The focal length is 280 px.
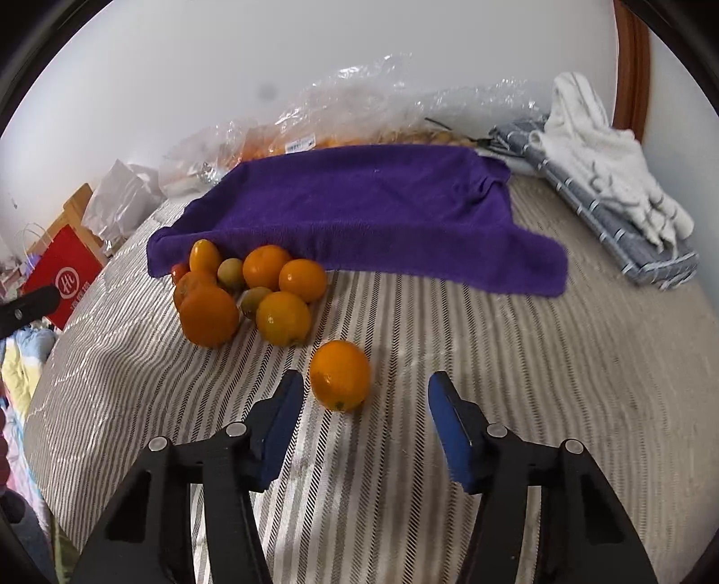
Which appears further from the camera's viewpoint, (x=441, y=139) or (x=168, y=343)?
(x=441, y=139)

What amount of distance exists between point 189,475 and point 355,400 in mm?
82

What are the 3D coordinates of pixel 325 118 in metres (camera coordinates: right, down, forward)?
(-0.065, -0.312, 0.380)

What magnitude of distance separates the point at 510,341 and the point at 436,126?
361 mm

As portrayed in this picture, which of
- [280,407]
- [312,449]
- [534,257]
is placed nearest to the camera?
[280,407]

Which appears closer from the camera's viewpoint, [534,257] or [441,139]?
[534,257]

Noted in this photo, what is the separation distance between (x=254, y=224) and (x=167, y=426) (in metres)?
0.22

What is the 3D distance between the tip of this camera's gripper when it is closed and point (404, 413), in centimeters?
2.6

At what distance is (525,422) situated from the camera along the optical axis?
11.7 cm

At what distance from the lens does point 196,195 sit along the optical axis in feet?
1.31

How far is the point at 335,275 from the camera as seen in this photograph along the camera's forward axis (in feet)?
0.69

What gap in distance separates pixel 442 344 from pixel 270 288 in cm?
12.2

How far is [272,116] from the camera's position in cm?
42.4

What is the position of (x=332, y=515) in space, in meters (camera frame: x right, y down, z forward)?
(-0.015, 0.096, 0.100)

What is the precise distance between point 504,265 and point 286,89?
0.49 meters

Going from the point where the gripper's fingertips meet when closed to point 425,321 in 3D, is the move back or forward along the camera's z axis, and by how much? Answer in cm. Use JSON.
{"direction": "forward", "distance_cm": 4.1}

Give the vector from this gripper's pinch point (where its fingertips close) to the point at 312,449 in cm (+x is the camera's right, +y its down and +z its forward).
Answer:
(-2.7, 3.5, -0.6)

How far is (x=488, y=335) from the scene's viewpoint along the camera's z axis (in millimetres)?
158

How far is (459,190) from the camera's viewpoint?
0.26 meters

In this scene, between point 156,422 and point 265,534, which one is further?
point 156,422

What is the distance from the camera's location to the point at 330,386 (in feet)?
0.41

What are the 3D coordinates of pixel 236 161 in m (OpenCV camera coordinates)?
(-0.210, -0.236, 0.373)

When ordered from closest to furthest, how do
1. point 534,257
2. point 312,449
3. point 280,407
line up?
point 280,407, point 312,449, point 534,257

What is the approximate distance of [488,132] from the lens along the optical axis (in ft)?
1.13

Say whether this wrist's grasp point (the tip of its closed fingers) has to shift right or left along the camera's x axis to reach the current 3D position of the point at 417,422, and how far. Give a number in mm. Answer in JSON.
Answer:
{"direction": "right", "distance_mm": 25}

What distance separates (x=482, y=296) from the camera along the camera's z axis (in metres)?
0.18

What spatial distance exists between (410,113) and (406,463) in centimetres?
43.5
